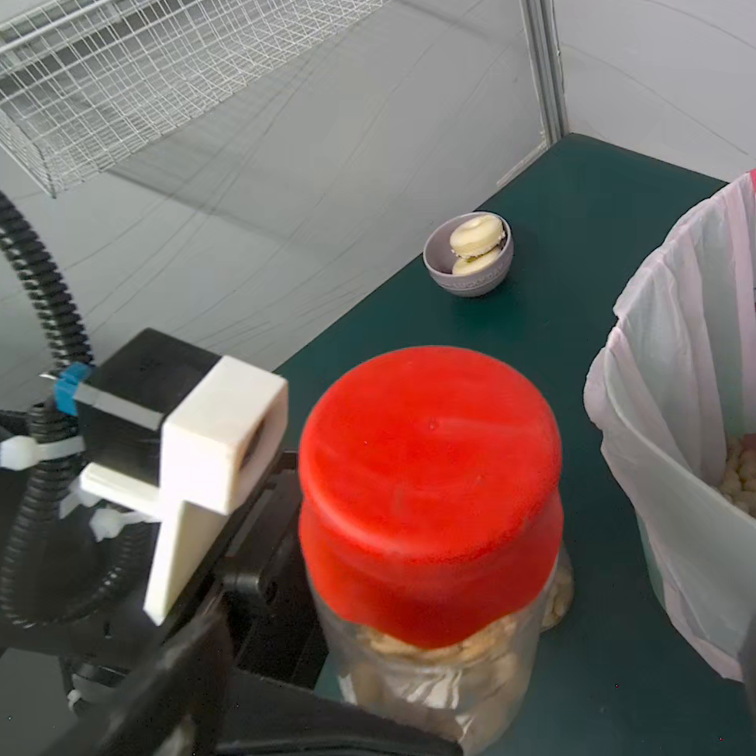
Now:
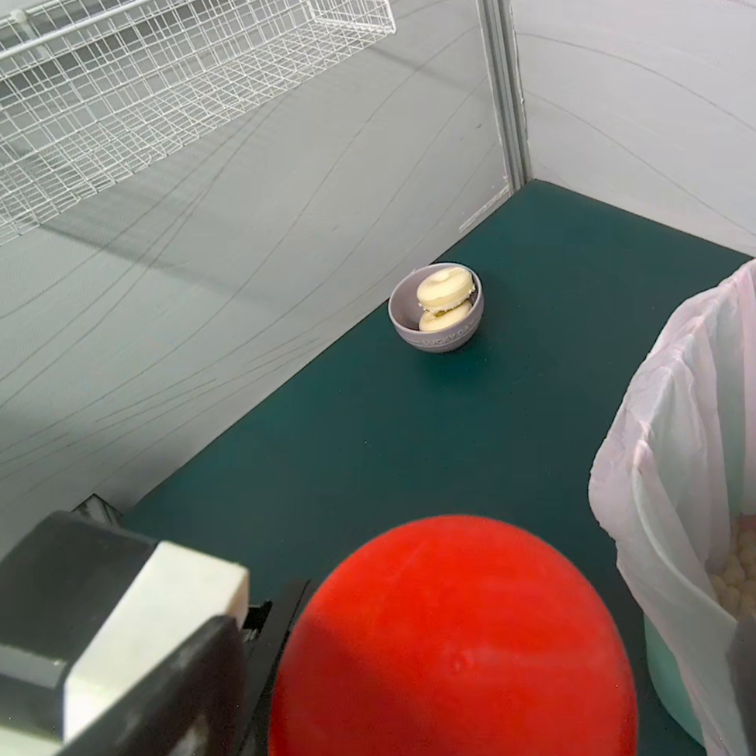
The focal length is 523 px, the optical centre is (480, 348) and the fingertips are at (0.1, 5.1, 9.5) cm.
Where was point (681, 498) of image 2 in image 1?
[664, 394]
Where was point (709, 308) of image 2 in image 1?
[695, 218]
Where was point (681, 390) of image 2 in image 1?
[662, 289]
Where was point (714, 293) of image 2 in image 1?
[702, 205]
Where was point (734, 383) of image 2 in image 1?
[726, 296]
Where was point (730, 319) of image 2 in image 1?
[717, 230]
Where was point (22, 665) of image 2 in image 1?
[134, 413]
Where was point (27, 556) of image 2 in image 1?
[132, 352]
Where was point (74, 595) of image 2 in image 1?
[165, 378]
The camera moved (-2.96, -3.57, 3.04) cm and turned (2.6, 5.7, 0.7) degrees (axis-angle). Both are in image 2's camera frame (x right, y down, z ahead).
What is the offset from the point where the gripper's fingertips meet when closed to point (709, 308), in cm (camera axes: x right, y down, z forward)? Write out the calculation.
In image 1: (695, 218)
Lens distortion: small
Without the rotation = (695, 218) rotated by (-2.6, -5.7, -0.7) degrees = (633, 245)
Shift in x = 633 − 709 = -76 px
Pixels from centre = 633 − 480 = 153 px
Depth = (focal length × move right − pixels from centre × move ahead) / shift = (523 × (-2.96) − 153 × 3.04) / (-76) = (-1548.08 − 465.12) / (-76) = -2013.2 / (-76) = 26.5 cm
Right of the camera = (x − centre x) × depth / focal length = (709 − 480) × 26.5 / 523 = 11.6 cm
Down from the camera = (y − centre y) × depth / focal length = (308 − 348) × 26.5 / 523 = -2.0 cm
Offset = (right, down, depth) − fingertips = (11.6, -2.0, 26.5) − (0.1, 5.1, 9.5) = (11.5, -7.1, 17.0) cm
Would the fingertips close on that exact spot? no
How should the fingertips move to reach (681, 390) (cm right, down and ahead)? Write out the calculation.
In image 1: (662, 289)
Lens distortion: small, but non-square pixels can throw off triangulation
Estimated depth ≈ 25.3 cm
Right of the camera = (x − centre x) × depth / focal length = (681 − 480) × 25.3 / 523 = 9.7 cm
Down from the camera = (y − centre y) × depth / focal length = (390 − 348) × 25.3 / 523 = 2.0 cm
Offset = (right, down, depth) − fingertips = (9.7, 2.0, 25.3) − (0.1, 5.1, 9.5) = (9.6, -3.1, 15.8) cm
Would the fingertips close on that exact spot? no
